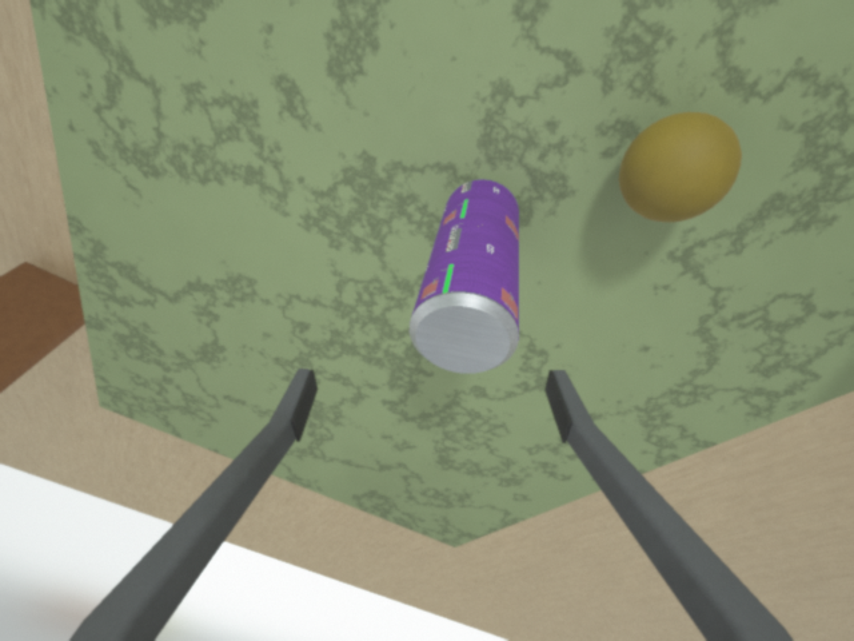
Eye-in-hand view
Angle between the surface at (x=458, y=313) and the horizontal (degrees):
1
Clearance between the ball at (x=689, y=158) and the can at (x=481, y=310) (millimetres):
61
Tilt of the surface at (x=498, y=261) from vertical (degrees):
0
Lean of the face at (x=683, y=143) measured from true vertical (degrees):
40
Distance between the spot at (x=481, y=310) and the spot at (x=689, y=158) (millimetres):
130
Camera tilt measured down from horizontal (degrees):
47
